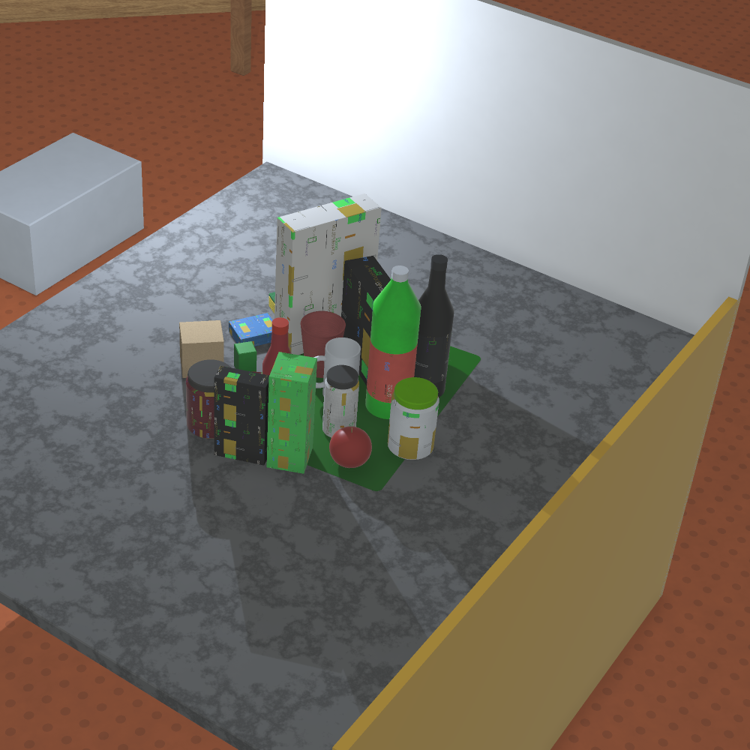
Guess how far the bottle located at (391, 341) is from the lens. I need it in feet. 8.8 ft.
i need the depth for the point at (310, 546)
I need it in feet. 8.2 ft.
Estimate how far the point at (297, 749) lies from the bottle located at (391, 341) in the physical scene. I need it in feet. 2.7 ft.
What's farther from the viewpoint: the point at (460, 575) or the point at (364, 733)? The point at (460, 575).
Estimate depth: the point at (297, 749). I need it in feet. 7.1 ft.
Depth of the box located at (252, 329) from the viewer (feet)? 9.6 ft.
